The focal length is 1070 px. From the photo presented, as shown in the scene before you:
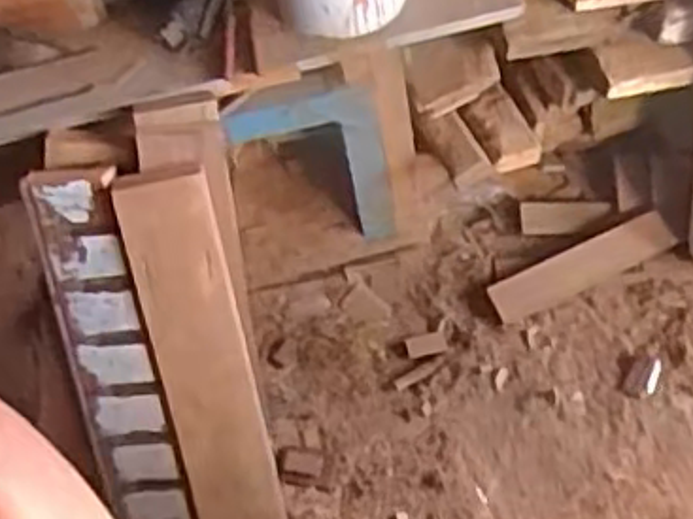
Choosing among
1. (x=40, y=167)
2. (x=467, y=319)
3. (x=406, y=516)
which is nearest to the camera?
(x=40, y=167)

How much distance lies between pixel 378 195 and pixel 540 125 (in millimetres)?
286

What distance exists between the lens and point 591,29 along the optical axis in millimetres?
1580

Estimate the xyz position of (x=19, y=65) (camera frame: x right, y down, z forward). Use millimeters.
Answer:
(-448, -268, 1467)

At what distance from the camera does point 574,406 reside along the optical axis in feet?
5.553

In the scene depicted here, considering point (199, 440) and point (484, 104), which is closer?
point (199, 440)

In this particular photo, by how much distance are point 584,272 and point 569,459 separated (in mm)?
340

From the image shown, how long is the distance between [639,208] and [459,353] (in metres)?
0.403

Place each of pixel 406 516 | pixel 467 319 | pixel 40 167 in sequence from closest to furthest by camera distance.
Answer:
pixel 40 167 → pixel 406 516 → pixel 467 319

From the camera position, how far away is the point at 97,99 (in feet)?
4.644

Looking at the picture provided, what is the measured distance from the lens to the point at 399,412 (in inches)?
67.11

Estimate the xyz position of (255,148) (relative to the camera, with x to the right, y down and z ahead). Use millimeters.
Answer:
(-146, -181, 1729)

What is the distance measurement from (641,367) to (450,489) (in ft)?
1.230

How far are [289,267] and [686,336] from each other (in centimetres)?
65.6

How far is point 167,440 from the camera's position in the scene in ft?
4.767

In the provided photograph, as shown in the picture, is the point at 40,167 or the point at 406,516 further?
the point at 406,516

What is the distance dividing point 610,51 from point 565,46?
3.01 inches

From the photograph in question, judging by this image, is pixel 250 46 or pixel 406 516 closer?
pixel 250 46

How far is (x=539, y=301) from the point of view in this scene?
179.4 centimetres

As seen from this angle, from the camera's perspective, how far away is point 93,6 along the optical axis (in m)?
1.427

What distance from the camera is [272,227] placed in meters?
1.782

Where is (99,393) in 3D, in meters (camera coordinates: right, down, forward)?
(-0.325, 0.175, 1.428)

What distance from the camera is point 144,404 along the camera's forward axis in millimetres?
1434
